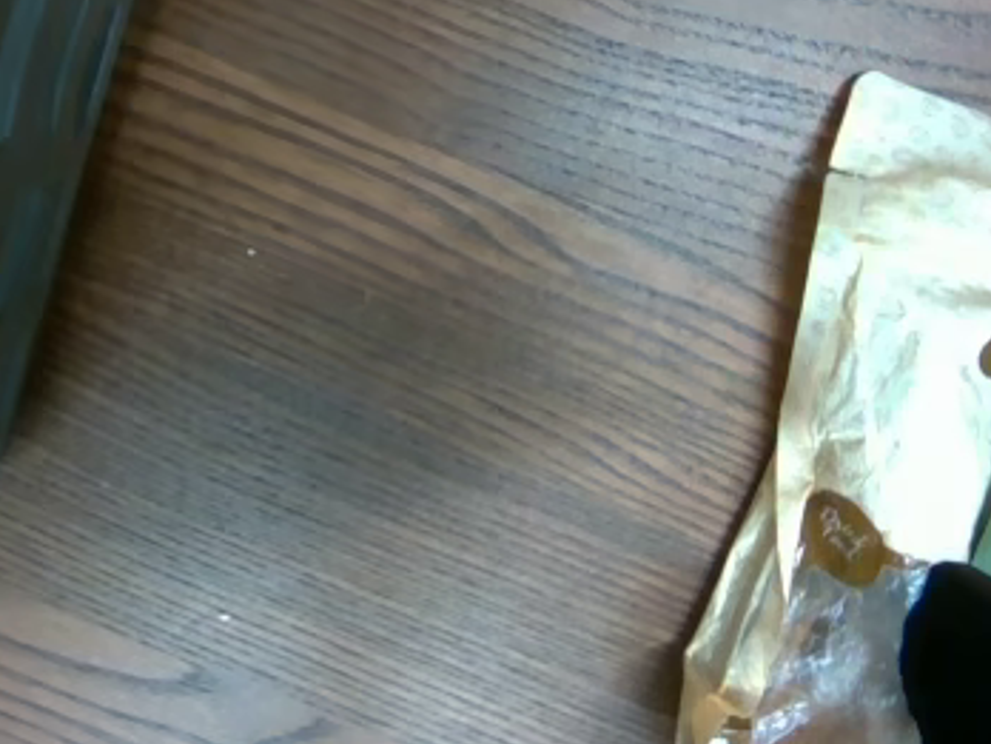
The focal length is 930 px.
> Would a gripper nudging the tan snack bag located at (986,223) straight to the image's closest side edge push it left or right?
right
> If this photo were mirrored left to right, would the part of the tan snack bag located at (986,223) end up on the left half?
yes
